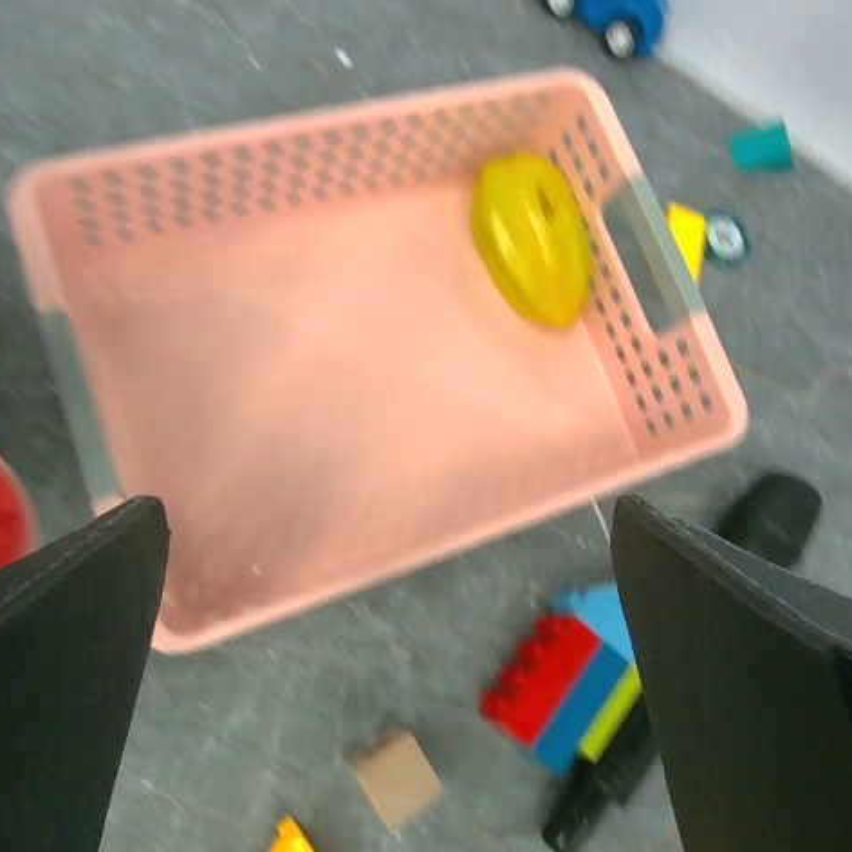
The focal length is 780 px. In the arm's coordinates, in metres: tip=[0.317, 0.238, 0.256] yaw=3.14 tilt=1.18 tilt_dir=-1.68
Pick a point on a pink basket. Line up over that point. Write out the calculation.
Pink basket: at (313, 387)
Spot straight below the gripper: (269, 592)
Offset right in the image ≈ 0.018 m
Offset up in the image ≈ 0.106 m
Image right, in the arm's axes = (cos(yaw), sin(yaw)) = (cos(3.14), sin(3.14)) = (-1.000, 0.002)
Image up, in the arm's axes = (-sin(yaw), cos(yaw)) = (-0.002, -1.000)
Move = offset right × image right + offset up × image up = 0.018 × (-1.000, 0.002) + 0.106 × (-0.002, -1.000) = (-0.018, -0.106) m
Target = tip + move = (0.317, 0.238) + (-0.018, -0.106) = (0.299, 0.132) m
Distance to move = √((-0.018)² + (-0.106)²) = 0.108 m
Lined up already (within 0.02 m)? 0.108 ≥ 0.02, so no
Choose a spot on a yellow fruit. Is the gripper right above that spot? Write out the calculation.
Yellow fruit: at (526, 215)
Spot straight below the gripper: (269, 592)
Offset right in the image ≈ 0.122 m
Offset up in the image ≈ 0.194 m
Image right, in the arm's axes = (cos(yaw), sin(yaw)) = (cos(3.14), sin(3.14)) = (-1.000, 0.002)
Image up, in the arm's axes = (-sin(yaw), cos(yaw)) = (-0.002, -1.000)
Move = offset right × image right + offset up × image up = 0.122 × (-1.000, 0.002) + 0.194 × (-0.002, -1.000) = (-0.122, -0.194) m
Target = tip + move = (0.317, 0.238) + (-0.122, -0.194) = (0.195, 0.044) m
Distance to move = √((-0.122)² + (-0.194)²) = 0.229 m
Lined up (within 0.02 m)? 0.229 ≥ 0.02, so no
